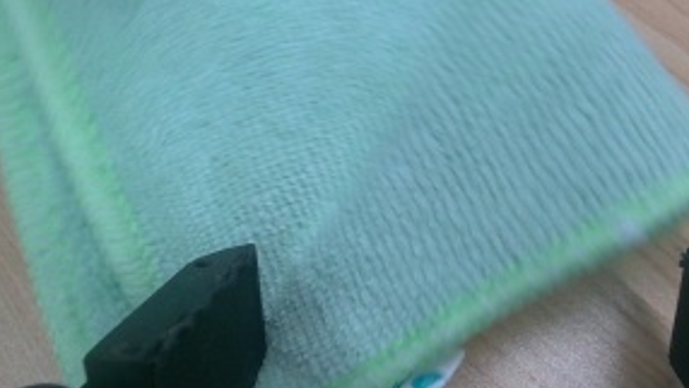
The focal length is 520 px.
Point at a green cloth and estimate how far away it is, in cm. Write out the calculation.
Position in the image: (403, 119)
Edge pixels: (21, 232), (649, 53)
Span in pixels = √((649 - 21)² + (232 - 53)²) = 653 px
Real span ≈ 13.6 cm
Distance = focal length · real span / span in pixels = 520 · 13.6 / 653 = 10.8 cm
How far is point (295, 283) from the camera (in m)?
0.094
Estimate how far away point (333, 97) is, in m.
0.107
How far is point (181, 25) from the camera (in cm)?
12.1
